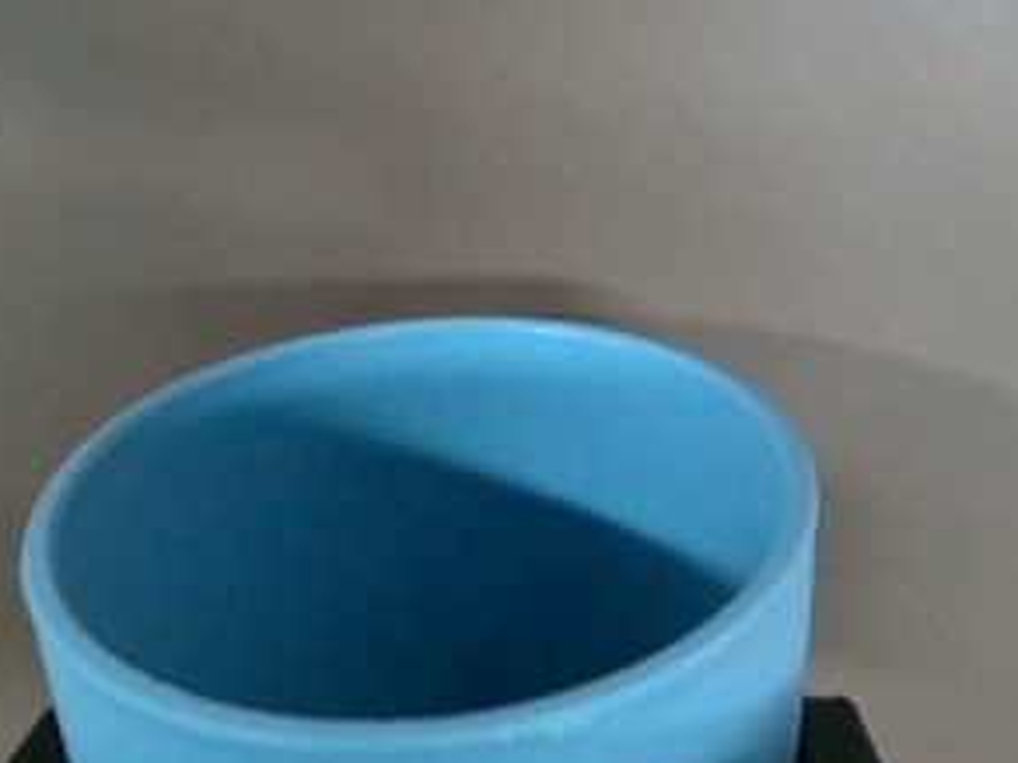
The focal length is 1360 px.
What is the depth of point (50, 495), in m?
0.132
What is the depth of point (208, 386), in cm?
15.0
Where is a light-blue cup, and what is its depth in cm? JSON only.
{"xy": [421, 614], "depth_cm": 16.8}
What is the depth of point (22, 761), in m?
0.139
